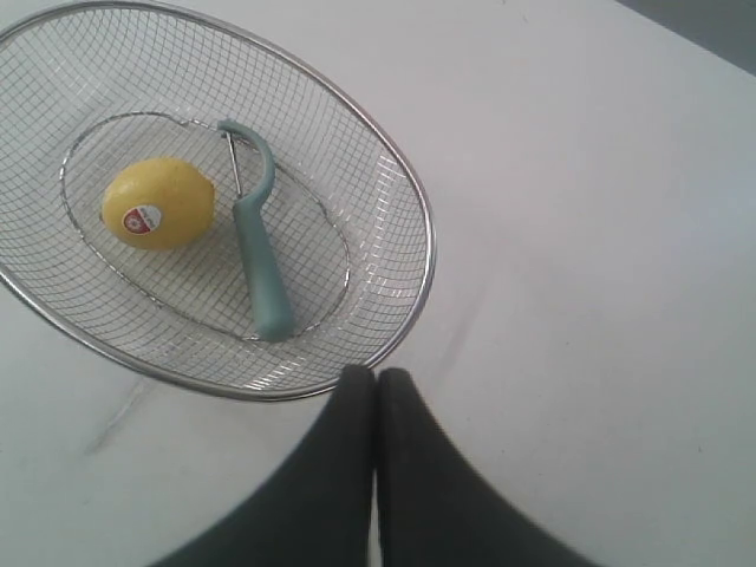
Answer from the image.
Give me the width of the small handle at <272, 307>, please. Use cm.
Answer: Roughly 1.9 cm
